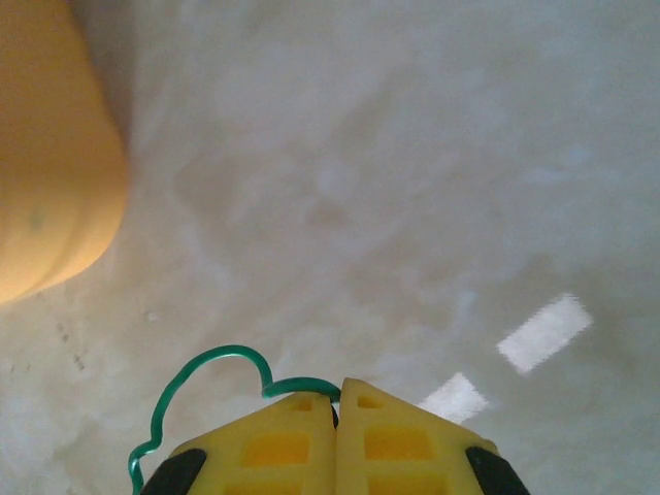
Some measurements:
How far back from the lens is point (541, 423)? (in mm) 138 mm
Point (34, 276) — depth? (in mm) 114 mm
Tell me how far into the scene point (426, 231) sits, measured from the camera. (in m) 0.136 m
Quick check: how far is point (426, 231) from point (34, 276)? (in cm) 11.9 cm
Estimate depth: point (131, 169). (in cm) 15.1 cm
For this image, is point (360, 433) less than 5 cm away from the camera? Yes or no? No
